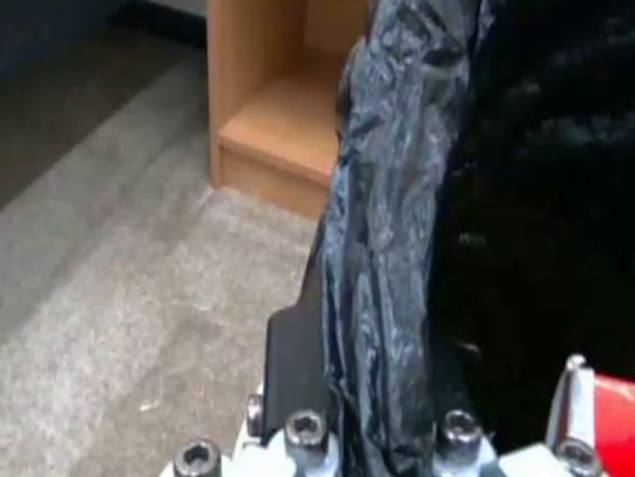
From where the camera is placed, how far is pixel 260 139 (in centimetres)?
76.8

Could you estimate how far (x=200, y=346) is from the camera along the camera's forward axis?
60.2 cm

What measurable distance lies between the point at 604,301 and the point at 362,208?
149 millimetres

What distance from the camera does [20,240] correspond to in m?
0.687

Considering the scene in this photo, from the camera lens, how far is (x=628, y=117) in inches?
7.27

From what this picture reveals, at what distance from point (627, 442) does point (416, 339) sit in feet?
0.213

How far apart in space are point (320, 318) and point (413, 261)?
22 millimetres

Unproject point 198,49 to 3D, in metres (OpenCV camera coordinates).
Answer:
(-0.238, -0.278, 1.095)

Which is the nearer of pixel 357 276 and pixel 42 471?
pixel 357 276

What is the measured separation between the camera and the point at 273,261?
705mm

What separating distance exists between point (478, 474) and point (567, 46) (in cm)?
12.3

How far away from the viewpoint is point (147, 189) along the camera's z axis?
2.576 ft

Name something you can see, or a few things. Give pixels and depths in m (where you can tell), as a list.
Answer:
- crinkled black bag (397, 235): 0.097 m
- bin (621, 200)

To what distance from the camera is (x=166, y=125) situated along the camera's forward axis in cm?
89.8

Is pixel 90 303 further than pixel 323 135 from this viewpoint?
No

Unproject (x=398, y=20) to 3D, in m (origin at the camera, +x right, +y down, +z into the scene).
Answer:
(0.016, -0.032, 0.112)

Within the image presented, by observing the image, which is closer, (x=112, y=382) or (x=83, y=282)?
(x=112, y=382)

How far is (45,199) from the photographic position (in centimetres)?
74.6
